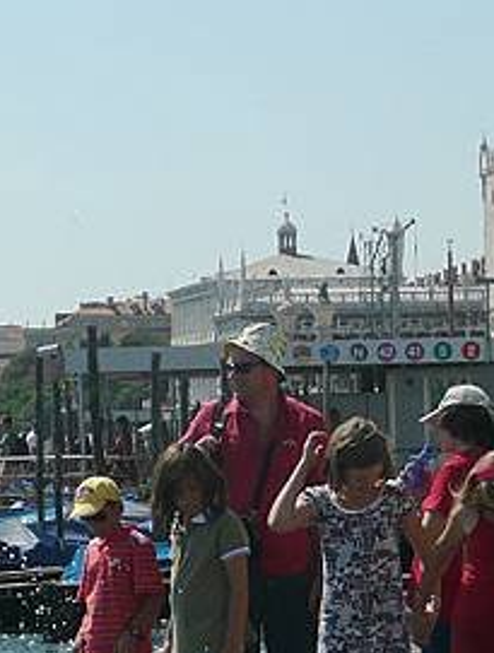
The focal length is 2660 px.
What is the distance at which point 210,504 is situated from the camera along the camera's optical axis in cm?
787

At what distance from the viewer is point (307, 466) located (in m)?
7.61

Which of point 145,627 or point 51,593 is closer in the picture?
point 145,627

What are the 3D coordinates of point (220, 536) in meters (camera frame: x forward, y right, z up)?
(7.84, -0.08, -0.62)

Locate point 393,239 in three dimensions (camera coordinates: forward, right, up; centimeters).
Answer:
(6492, 359, 212)

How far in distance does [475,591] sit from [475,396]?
0.69 meters

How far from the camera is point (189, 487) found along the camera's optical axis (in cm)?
784

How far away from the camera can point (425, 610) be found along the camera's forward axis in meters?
7.38

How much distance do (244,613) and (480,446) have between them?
89cm

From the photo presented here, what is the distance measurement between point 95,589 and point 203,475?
44.1 inches

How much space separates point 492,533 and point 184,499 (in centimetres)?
112

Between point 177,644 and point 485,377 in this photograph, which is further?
point 485,377

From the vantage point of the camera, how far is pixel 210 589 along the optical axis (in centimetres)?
789

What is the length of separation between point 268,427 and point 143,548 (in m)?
0.79

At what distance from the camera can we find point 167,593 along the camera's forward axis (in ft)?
29.9

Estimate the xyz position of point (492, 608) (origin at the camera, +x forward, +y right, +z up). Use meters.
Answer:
(7.12, 0.66, -0.76)

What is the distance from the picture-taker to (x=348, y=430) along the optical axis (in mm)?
7380

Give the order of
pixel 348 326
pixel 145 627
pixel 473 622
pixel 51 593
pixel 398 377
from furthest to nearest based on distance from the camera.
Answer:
pixel 348 326 → pixel 398 377 → pixel 51 593 → pixel 145 627 → pixel 473 622

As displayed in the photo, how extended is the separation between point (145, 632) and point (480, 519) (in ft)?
6.20

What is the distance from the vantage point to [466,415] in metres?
7.49

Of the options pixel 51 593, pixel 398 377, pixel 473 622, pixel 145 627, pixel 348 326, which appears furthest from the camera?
pixel 348 326

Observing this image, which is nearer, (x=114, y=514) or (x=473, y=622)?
(x=473, y=622)

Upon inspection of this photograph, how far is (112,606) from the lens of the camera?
8.71 meters
